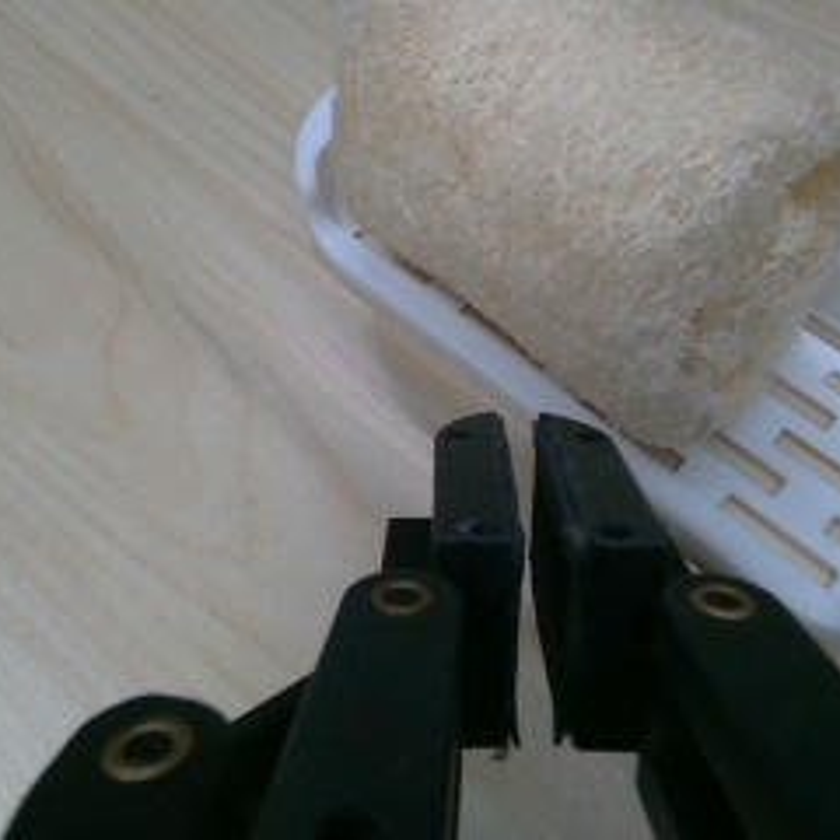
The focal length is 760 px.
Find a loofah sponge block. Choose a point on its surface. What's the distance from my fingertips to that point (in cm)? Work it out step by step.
Where the fingertips would meet: pixel (500, 464), depth ≈ 11.2 cm
Loofah sponge block: pixel (596, 148), depth ≈ 10.2 cm
Ahead = object depth - fingertip depth = 10.2 - 11.2 = -1.0 cm
Right of the fingertips ≈ 1.2 cm
Down from the fingertips ≈ -4.3 cm
Distance = √(ahead² + right² + down²) = √((-1.0)² + 1.2² + (-4.3)²) = 4.6 cm
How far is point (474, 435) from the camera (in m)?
0.094
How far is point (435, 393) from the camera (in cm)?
15.2
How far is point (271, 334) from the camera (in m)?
0.159
